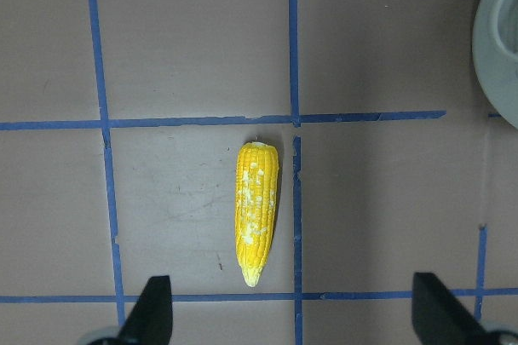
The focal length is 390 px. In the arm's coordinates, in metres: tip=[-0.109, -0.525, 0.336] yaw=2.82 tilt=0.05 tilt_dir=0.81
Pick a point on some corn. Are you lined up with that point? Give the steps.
Corn: at (258, 158)
Spot straight below the gripper: (274, 151)
Error right in the picture ≈ -0.018 m
Error up in the picture ≈ -0.005 m
Picture right, in the arm's axes = (cos(yaw), sin(yaw)) = (cos(2.82), sin(2.82)) = (-0.949, 0.316)
Picture up, in the arm's axes = (-sin(yaw), cos(yaw)) = (-0.316, -0.949)
Move = error right × picture right + error up × picture up = -0.018 × (-0.949, 0.316) + (-0.005) × (-0.316, -0.949) = (0.019, -0.001) m
Goal = tip + move = (-0.109, -0.525) + (0.019, -0.001) = (-0.090, -0.526) m
Distance to move = √(0.019² + (-0.001)²) = 0.019 m
Lined up (within 0.02 m)? 0.019 < 0.02, so yes
